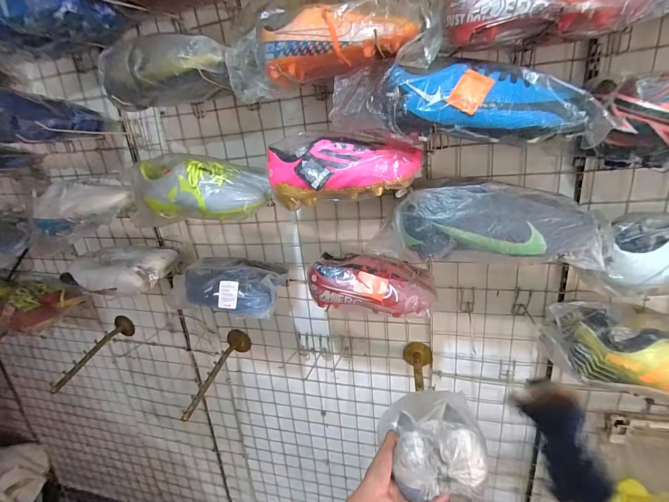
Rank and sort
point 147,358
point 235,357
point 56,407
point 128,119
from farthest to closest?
point 56,407
point 147,358
point 235,357
point 128,119

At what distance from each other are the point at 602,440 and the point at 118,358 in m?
1.391

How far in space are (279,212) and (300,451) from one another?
0.787 meters

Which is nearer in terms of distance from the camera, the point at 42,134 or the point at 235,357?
the point at 42,134

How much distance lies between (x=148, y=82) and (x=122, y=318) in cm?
82.0

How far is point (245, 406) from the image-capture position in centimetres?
102.3

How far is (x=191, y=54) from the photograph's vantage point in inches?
18.70

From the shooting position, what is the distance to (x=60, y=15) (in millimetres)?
530

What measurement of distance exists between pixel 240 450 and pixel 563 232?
3.865 ft

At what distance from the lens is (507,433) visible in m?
0.809

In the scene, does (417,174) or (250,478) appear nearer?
(417,174)

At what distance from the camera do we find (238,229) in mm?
805

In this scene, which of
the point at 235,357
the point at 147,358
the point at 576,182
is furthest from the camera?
the point at 147,358

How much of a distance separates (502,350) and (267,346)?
1.994ft

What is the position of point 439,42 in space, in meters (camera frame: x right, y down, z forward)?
(0.143, -0.285, 0.439)

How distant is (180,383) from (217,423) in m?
0.183

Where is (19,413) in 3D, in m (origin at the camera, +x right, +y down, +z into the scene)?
(-1.374, 0.707, 1.404)

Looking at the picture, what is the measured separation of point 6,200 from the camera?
3.280 feet

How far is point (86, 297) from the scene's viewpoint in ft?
3.232

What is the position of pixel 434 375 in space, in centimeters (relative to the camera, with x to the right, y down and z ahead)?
(25.0, 31.3, 80.8)

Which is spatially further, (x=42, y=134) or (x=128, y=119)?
(x=128, y=119)

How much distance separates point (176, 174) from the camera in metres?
0.573

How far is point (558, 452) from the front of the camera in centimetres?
45.5
